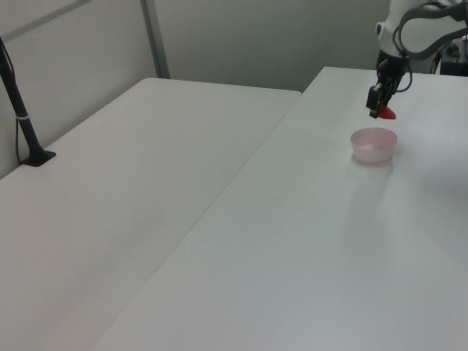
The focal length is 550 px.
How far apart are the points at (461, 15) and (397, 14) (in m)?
0.188
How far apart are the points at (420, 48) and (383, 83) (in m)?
0.206
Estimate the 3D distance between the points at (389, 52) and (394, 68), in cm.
4.3
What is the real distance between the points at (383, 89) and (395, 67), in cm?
6.5
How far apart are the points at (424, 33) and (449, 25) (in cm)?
5.0
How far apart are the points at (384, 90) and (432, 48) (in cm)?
23.7
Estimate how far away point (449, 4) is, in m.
1.136
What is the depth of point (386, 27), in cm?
123.7
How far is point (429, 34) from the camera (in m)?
1.086
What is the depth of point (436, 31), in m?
1.079
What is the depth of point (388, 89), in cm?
133.2
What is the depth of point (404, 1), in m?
1.175
